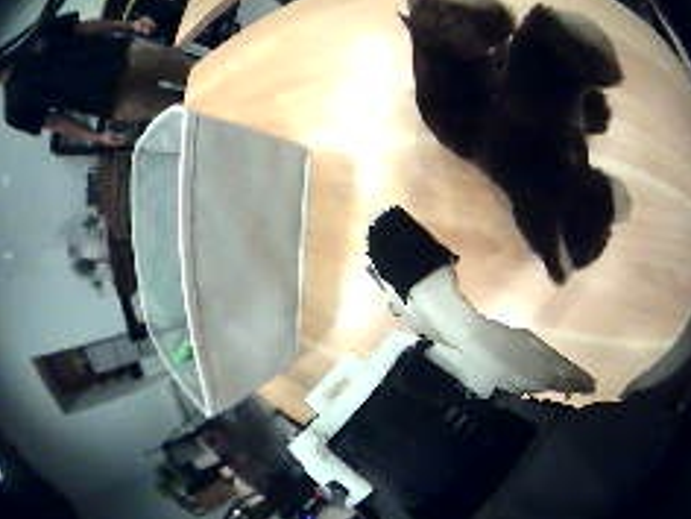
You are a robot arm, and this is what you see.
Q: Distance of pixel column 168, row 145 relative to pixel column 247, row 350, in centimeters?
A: 30.1 cm
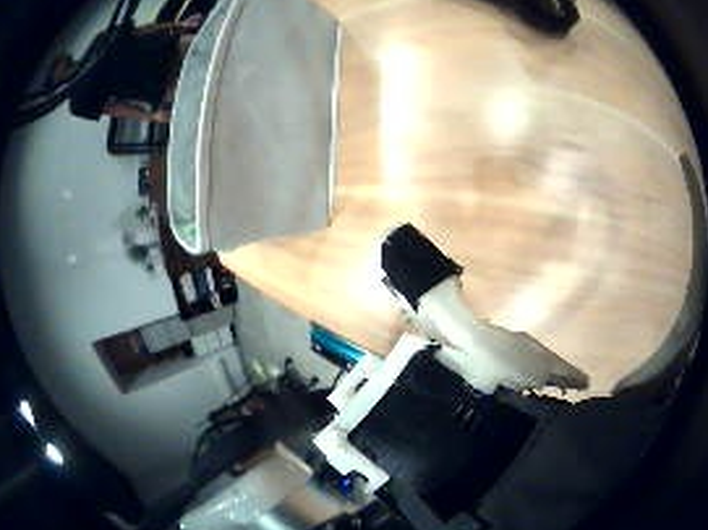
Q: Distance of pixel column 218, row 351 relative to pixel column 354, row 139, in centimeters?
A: 366.8 cm
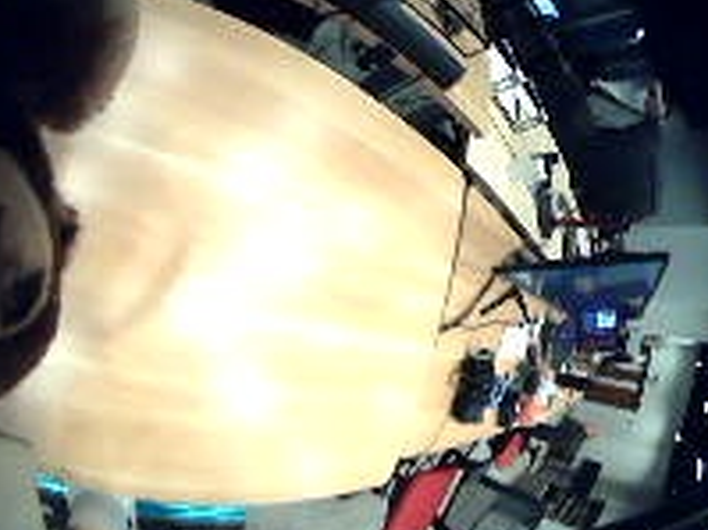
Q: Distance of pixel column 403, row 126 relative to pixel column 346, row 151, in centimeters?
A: 16.2 cm
